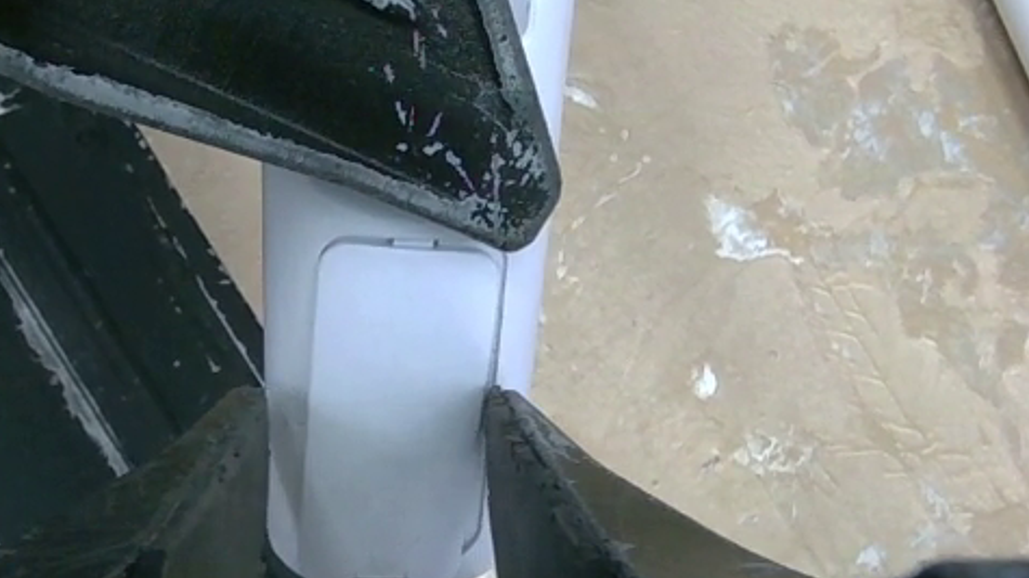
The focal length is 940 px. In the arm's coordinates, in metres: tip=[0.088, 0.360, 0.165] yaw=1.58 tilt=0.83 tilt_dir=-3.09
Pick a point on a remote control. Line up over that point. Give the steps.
Remote control: at (395, 343)
Spot straight below the gripper: (375, 412)
Offset right in the picture ≈ 0.003 m
Offset up in the picture ≈ 0.011 m
Picture right, in the arm's axes = (cos(yaw), sin(yaw)) = (cos(1.58), sin(1.58)) = (-0.009, 1.000)
Picture up, in the arm's axes = (-sin(yaw), cos(yaw)) = (-1.000, -0.009)
Move = offset right × picture right + offset up × picture up = 0.003 × (-0.009, 1.000) + 0.011 × (-1.000, -0.009) = (-0.011, 0.003) m
Goal = tip + move = (0.088, 0.360) + (-0.011, 0.003) = (0.077, 0.363) m
Distance to move = √((-0.011)² + 0.003²) = 0.011 m
Already lined up (within 0.02 m)? 0.011 < 0.02, so yes
